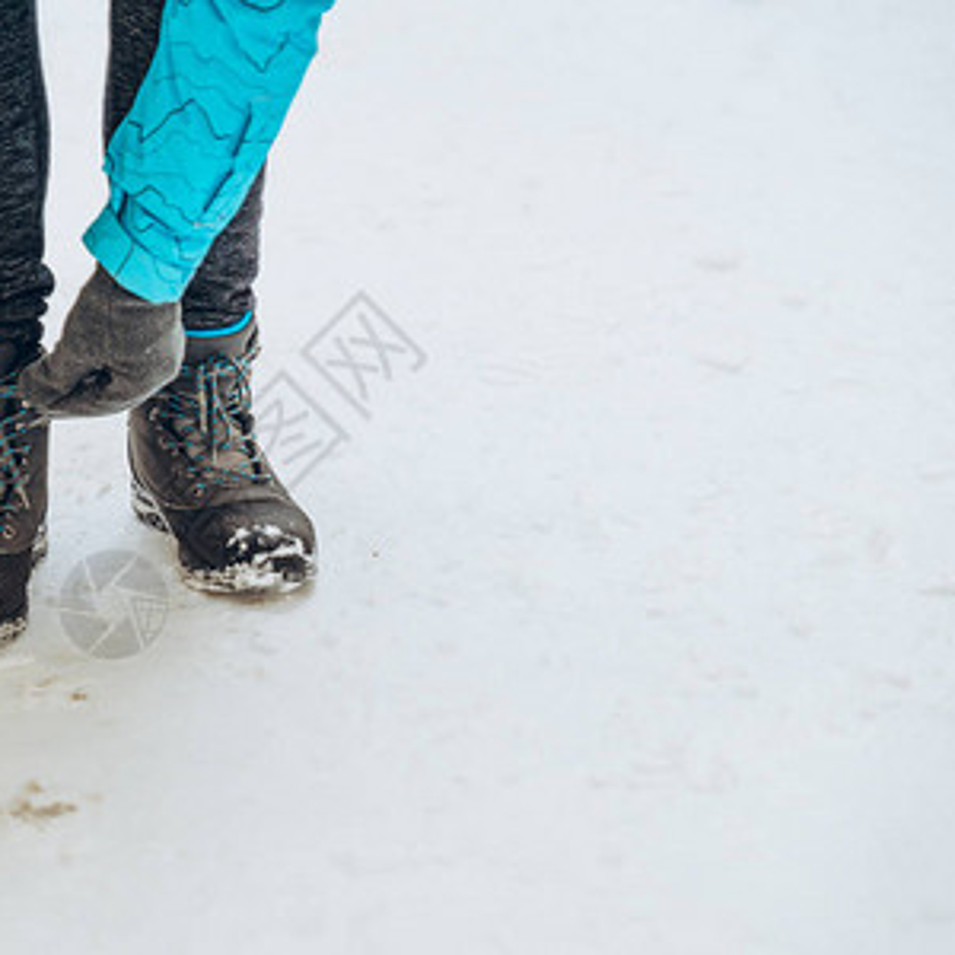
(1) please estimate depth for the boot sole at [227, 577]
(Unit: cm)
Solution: Somewhere near 168.8 centimetres.
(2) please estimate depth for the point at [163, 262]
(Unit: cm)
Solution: Somewhere near 146.5 centimetres.
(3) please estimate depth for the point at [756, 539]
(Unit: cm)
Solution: Somewhere near 176.7 centimetres.
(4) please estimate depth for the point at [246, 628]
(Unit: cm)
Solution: Somewhere near 166.3 centimetres.
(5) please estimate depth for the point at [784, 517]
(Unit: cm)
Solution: Somewhere near 179.8 centimetres.
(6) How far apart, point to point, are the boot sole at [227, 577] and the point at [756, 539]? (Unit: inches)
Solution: Around 18.3 inches, point to point.
